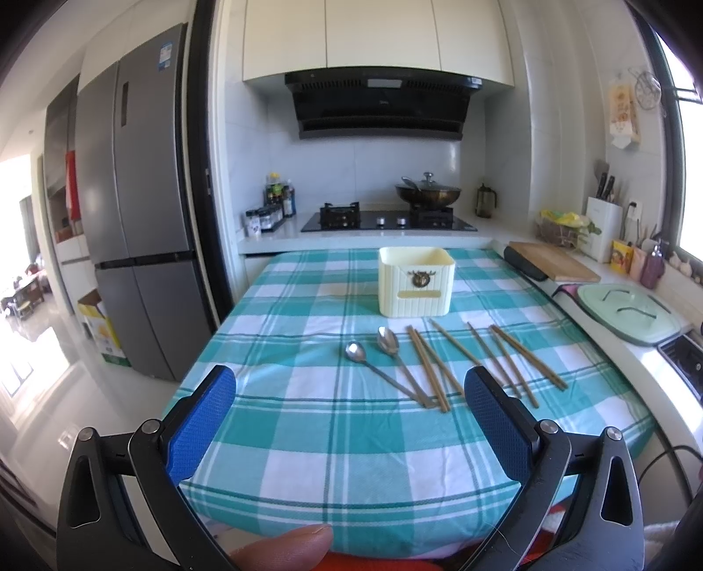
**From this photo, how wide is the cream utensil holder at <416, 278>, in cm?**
16.0 cm

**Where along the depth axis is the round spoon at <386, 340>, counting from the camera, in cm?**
49.6 cm

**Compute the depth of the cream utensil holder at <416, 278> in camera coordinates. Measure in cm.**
55.0 cm

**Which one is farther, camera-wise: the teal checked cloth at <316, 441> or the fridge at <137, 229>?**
the fridge

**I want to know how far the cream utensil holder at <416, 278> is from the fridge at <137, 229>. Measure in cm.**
117.7 cm

